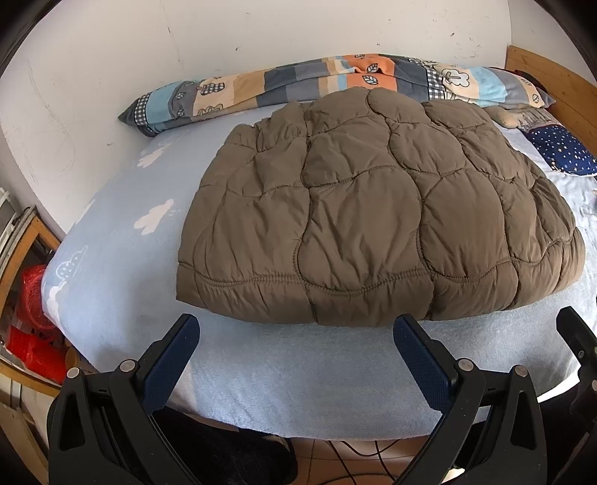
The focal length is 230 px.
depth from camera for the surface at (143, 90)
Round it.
About 73 cm from the camera.

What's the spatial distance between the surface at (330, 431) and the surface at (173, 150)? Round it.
Roughly 80 cm.

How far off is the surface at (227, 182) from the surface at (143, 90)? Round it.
It comes to 107 cm.

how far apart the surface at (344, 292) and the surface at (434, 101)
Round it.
roughly 34 cm

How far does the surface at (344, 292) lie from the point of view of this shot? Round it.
I'd say 18 cm.

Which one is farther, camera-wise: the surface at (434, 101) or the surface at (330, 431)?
the surface at (434, 101)

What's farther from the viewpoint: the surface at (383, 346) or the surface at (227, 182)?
The surface at (227, 182), it's more distant.

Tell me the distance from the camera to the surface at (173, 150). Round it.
Around 62 cm.

